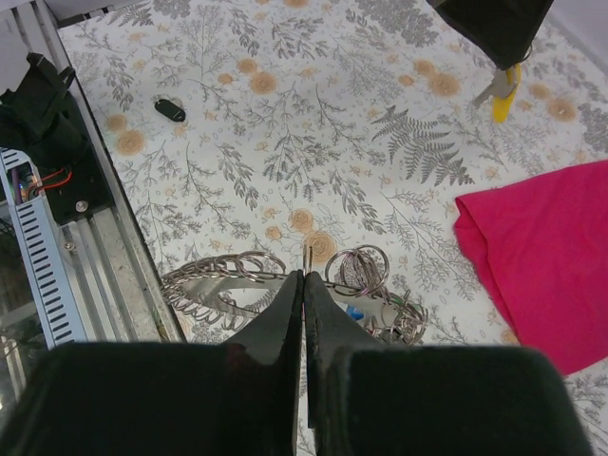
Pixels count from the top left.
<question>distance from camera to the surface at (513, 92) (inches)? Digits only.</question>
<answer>8.8</answer>
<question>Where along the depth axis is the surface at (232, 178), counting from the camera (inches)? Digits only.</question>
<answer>18.9</answer>
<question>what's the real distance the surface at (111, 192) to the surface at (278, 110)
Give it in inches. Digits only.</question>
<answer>9.7</answer>
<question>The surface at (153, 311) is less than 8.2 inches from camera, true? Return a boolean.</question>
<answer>False</answer>
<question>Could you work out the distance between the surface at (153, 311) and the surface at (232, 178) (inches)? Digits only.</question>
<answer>7.4</answer>
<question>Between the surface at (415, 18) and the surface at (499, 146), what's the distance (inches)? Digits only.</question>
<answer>10.2</answer>
